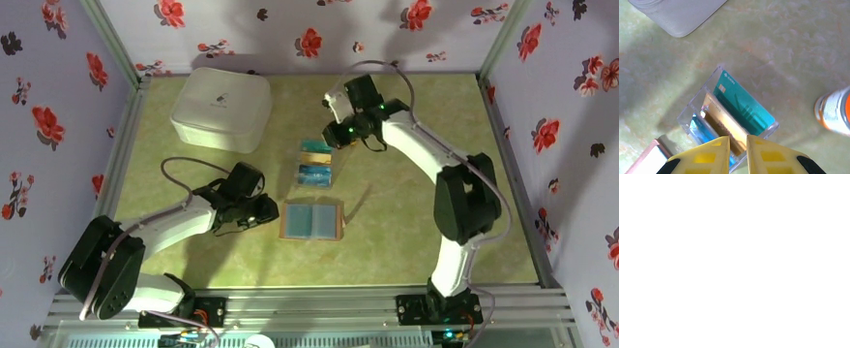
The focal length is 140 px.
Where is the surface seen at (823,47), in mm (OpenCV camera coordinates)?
(138, -63, 217)

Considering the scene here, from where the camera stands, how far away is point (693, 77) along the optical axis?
10.19 inches

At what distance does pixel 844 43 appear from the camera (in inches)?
8.30

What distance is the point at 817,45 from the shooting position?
219 millimetres

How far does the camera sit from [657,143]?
0.25m

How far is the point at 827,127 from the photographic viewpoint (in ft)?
0.57

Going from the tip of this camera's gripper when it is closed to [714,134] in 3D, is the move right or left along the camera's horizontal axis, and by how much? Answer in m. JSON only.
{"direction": "left", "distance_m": 0.029}

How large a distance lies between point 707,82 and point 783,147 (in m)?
0.14

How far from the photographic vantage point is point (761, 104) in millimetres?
223

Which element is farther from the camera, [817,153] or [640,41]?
[640,41]

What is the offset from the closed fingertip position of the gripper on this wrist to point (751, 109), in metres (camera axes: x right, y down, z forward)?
(0.017, -0.009, 0.075)

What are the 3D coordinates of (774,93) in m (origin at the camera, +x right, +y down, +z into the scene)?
(0.061, 0.010, 0.222)

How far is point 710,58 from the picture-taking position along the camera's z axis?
0.26 m

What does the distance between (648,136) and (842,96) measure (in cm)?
30.3

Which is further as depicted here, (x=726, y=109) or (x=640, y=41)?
(x=640, y=41)

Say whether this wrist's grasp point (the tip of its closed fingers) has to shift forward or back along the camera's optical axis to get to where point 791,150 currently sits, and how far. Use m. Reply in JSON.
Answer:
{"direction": "back", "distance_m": 0.025}

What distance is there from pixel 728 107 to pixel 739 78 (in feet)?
0.21

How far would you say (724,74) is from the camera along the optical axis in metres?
0.18

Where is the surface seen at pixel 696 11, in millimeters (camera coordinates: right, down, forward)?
(-70, -133, 247)

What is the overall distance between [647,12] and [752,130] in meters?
0.23

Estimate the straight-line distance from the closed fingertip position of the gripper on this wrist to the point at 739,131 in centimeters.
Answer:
8.0

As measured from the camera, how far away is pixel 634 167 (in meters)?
0.25

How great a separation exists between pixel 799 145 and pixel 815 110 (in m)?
0.06

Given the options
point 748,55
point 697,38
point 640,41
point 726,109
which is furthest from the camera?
point 640,41

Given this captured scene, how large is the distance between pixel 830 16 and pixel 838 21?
0.01 meters

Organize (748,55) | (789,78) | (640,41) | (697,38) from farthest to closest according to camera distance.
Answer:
1. (640,41)
2. (697,38)
3. (748,55)
4. (789,78)

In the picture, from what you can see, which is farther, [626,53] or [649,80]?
[626,53]
